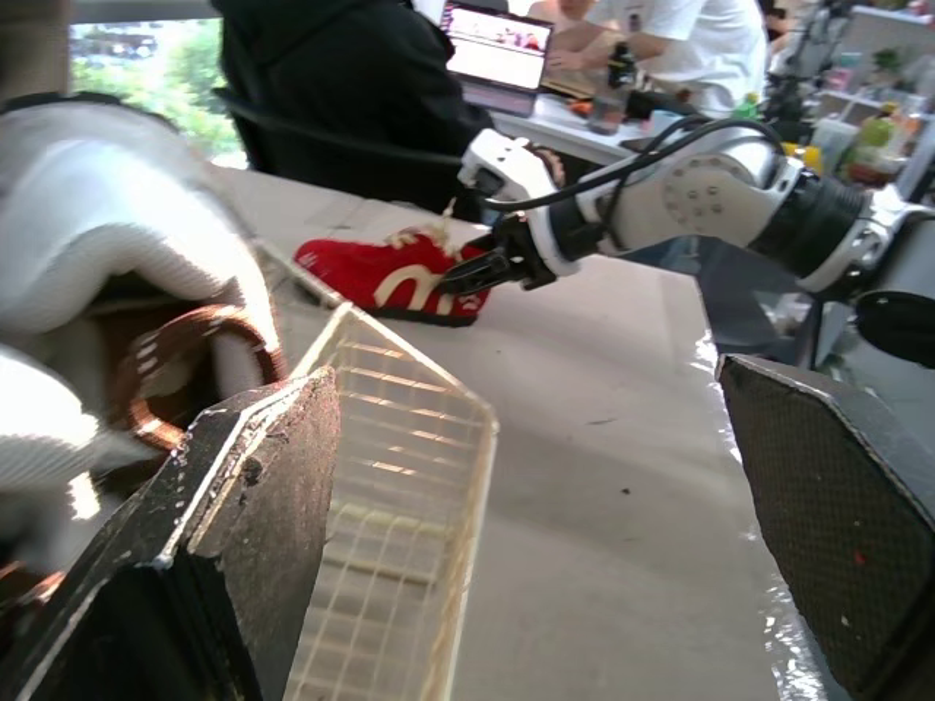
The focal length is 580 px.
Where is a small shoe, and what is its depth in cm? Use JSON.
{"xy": [390, 278], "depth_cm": 43.3}
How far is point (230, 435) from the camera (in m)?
0.07
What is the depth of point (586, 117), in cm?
123.4
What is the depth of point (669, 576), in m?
0.30
